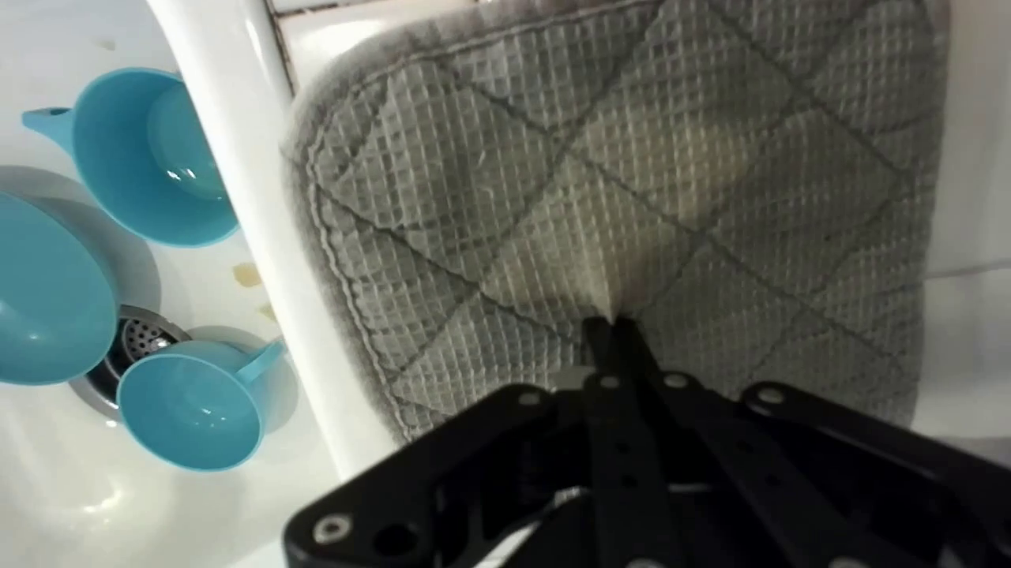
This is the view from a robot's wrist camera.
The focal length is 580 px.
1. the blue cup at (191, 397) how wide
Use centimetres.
roughly 10.1 cm
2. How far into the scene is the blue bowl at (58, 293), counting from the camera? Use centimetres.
roughly 38.7 cm
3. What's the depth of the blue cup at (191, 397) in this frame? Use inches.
roughly 17.0 in
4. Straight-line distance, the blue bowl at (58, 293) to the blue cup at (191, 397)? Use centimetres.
roughly 11.1 cm
